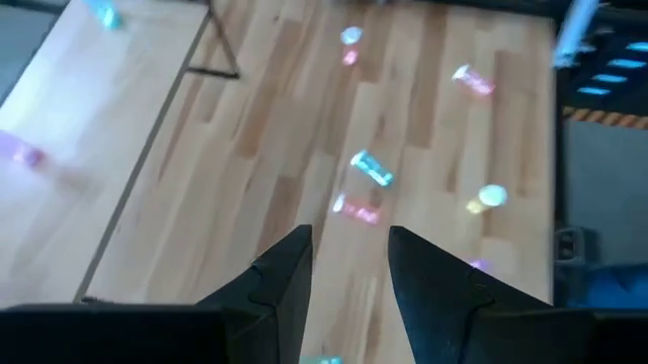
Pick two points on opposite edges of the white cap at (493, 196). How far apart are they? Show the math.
Physical size ≈ 3.8 cm
Endpoints: (478, 196), (506, 196)
Apparent size = 506 - 478 = 28 px
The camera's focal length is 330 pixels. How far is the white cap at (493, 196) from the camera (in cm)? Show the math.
Depth = focal length · physical size / apparent size = 330 · 3.8 / 28 = 44.8 cm
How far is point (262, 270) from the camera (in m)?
0.07
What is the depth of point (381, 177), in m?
0.49
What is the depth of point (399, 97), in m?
0.55
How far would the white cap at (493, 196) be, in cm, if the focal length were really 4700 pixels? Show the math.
Depth = focal length · physical size / apparent size = 4700 · 3.8 / 28 = 637.9 cm
